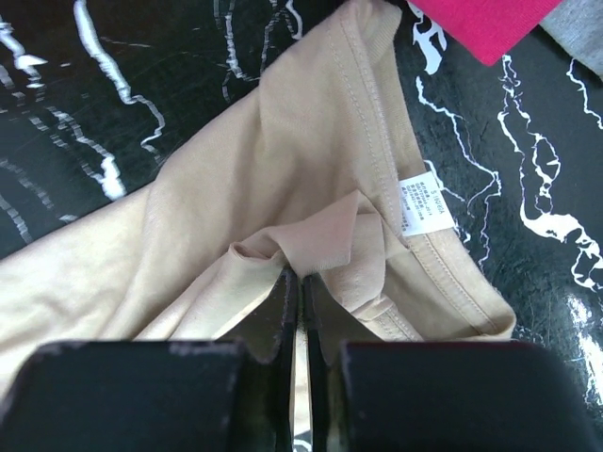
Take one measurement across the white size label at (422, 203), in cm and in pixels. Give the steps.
Actual size ≈ 2.9 cm
Endpoints: (416, 176), (429, 232)
Size in pixels = √((429 - 416)² + (232 - 176)²) = 57 px
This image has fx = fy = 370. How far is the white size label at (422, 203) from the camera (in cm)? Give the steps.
Distance = focal length × actual size / size in pixels = 370 × 2.9 / 57 = 18.8 cm
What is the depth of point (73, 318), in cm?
22.7
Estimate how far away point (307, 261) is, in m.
0.142
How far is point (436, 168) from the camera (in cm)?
18.8
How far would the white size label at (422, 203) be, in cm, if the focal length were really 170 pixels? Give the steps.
Distance = focal length × actual size / size in pixels = 170 × 2.9 / 57 = 8.6 cm
